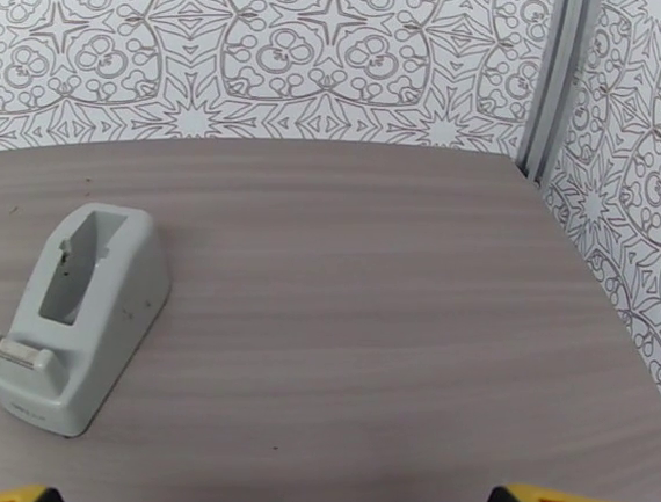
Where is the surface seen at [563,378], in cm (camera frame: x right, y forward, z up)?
(13.5, 24.8, -7.0)

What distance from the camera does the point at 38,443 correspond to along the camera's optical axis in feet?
0.581

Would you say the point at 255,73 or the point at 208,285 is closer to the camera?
the point at 208,285

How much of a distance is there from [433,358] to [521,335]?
63mm

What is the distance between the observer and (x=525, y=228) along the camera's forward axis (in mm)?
359

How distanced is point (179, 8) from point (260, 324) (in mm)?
278

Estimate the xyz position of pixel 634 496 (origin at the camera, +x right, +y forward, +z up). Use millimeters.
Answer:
(163, 187, -122)

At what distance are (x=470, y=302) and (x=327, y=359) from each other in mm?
102

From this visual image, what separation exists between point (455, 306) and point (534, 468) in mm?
111

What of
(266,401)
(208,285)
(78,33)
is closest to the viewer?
(266,401)

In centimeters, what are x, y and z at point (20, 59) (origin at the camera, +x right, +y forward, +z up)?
(-27.4, 34.6, 18.0)

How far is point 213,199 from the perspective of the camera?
1.104 ft

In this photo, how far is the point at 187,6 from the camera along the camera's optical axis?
357 millimetres

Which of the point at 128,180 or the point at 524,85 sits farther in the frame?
the point at 524,85

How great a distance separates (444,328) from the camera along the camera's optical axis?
0.268 meters

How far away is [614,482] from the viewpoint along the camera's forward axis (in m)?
0.194

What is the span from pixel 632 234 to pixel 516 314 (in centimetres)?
18.0

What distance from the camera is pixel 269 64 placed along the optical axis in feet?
1.316

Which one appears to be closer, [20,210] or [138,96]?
[20,210]

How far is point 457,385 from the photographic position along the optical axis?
23.8 cm

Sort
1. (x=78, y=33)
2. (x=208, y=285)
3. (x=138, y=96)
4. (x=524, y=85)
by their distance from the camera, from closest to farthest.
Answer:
(x=208, y=285)
(x=78, y=33)
(x=138, y=96)
(x=524, y=85)

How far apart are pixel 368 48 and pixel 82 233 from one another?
295 millimetres

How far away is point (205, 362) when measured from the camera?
230mm
